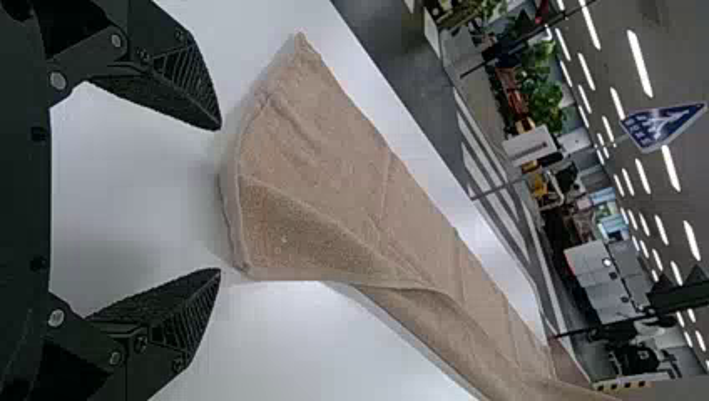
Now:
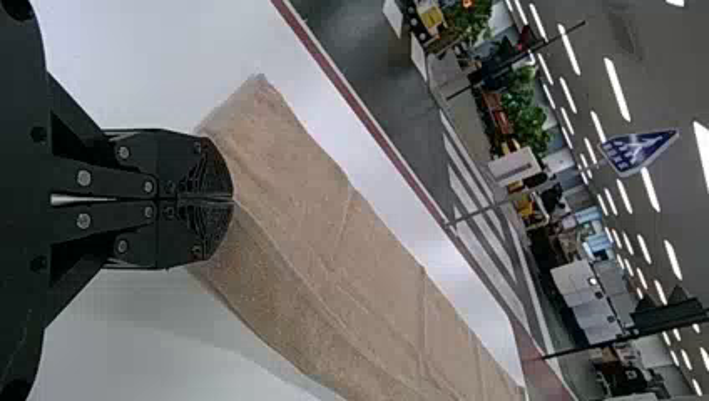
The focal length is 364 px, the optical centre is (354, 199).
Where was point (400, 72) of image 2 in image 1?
[414, 49]
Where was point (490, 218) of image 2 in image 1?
[504, 197]
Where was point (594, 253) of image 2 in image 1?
[609, 234]
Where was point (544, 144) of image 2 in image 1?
[560, 123]
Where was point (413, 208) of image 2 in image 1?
[443, 175]
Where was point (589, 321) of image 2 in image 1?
[602, 301]
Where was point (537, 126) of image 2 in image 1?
[553, 104]
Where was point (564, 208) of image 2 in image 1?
[579, 188]
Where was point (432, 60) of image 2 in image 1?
[445, 37]
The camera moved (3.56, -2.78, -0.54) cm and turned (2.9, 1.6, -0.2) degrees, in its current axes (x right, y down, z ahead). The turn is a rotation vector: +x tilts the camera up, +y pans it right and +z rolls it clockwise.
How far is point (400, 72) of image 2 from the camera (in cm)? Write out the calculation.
Match in image 1: (414, 49)
Lens distortion: small
With the camera's turn undone = (414, 49) rotated by (-2.9, -1.6, 0.2) degrees = (403, 71)
Shift in x = 403 - 400 = 3 px, too small to triangulate
Depth by eye ≈ 513.9 cm
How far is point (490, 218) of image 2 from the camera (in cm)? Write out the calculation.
Match in image 1: (504, 197)
Lens distortion: small
With the camera's turn undone = (504, 197) rotated by (-2.9, -1.6, 0.2) degrees = (492, 216)
Shift in x = 492 - 490 = 2 px, too small to triangulate
Depth by eye ≈ 610.9 cm
